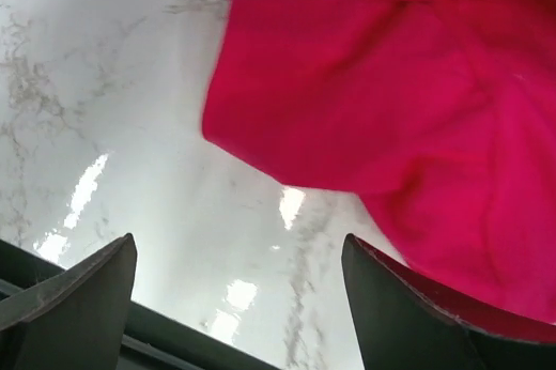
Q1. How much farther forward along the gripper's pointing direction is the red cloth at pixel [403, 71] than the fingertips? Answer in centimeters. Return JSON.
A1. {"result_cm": 8.0}

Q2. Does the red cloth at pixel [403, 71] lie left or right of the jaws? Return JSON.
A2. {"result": "right"}

